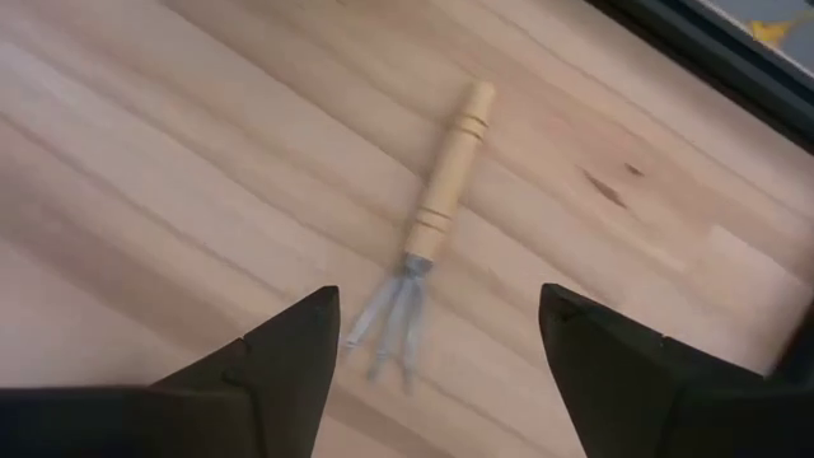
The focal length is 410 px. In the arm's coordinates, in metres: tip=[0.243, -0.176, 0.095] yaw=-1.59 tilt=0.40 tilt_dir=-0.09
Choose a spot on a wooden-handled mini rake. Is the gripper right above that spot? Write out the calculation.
Wooden-handled mini rake: pixel (445, 191)
Going straight down, the gripper lands at: (416, 275)
Error right in the picture: about 0.015 m
Error up in the picture: about 0.044 m
Picture right, in the arm's axes = (cos(yaw), sin(yaw)) = (cos(-1.59), sin(-1.59)) = (-0.019, -1.000)
Picture up, in the arm's axes = (-sin(yaw), cos(yaw)) = (1.000, -0.019)
Move = error right * picture right + error up * picture up = 0.015 * (-0.019, -1.000) + 0.044 * (1.000, -0.019) = (0.044, -0.016) m
Goal = tip + move = (0.243, -0.176) + (0.044, -0.016) = (0.287, -0.192) m
Distance to move = sqrt(0.044^2 + (-0.016)^2) = 0.047 m
Lined up (within 0.02 m)? 0.047 >= 0.02, so no
